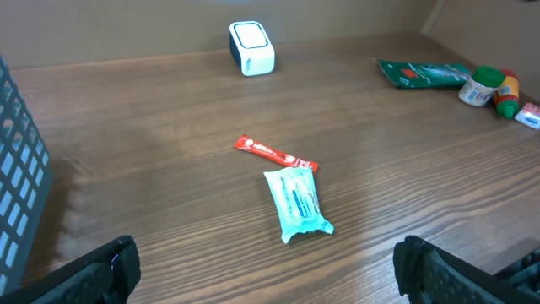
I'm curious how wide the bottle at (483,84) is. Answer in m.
0.066 m
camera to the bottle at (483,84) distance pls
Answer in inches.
26.1 in
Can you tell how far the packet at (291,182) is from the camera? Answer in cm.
43.0 cm
